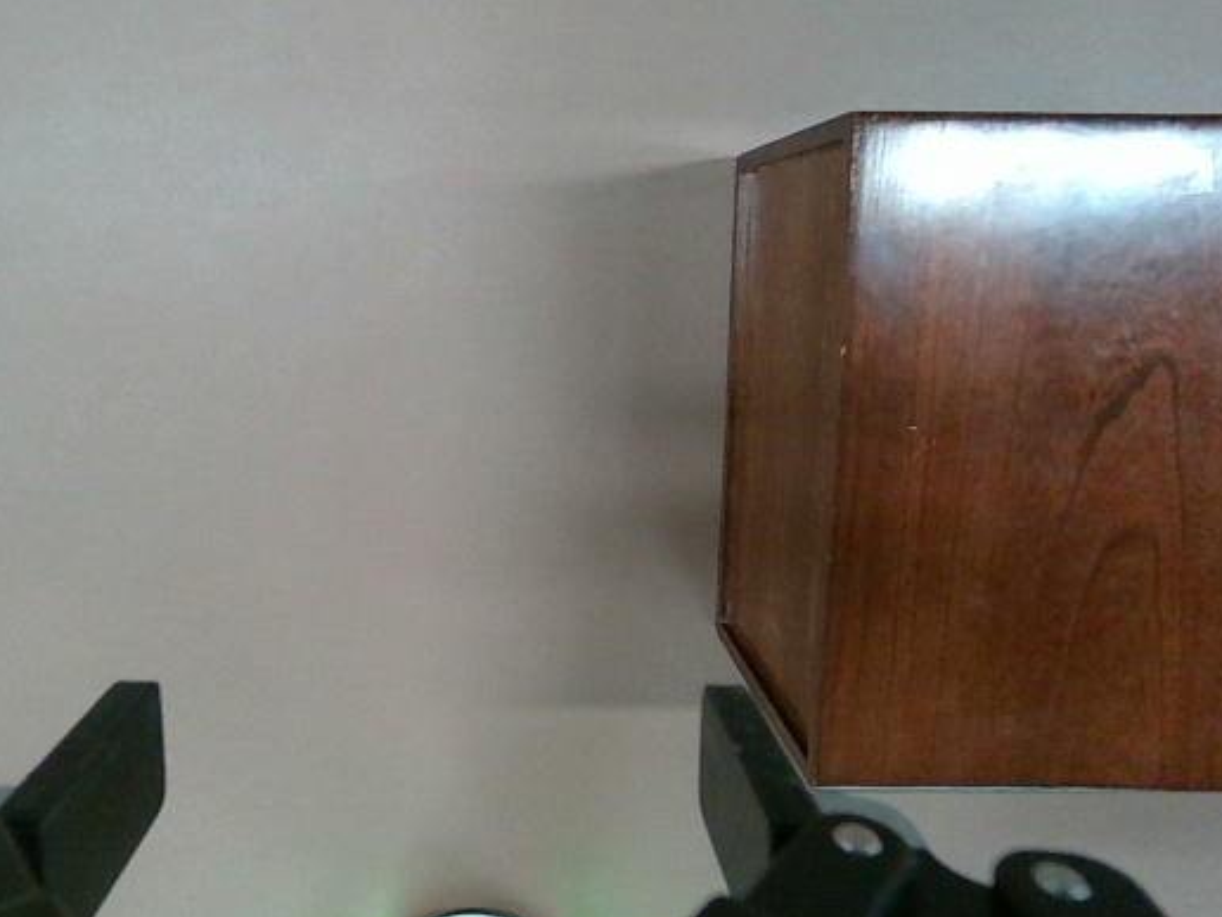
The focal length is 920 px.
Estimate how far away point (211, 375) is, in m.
0.656
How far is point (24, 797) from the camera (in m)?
0.116
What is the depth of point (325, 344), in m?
0.653
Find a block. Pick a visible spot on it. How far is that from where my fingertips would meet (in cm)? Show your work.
Where the fingertips would meet: at (430, 734), depth ≈ 16.4 cm
Block: at (979, 588), depth ≈ 46.0 cm
Ahead = object depth − fingertip depth = 46.0 − 16.4 = 29.6 cm
Right of the fingertips ≈ 25.8 cm
Down from the fingertips ≈ 3.9 cm
Total distance = √(ahead² + right² + down²) = √(29.6² + 25.8² + 3.9²) = 39.5 cm
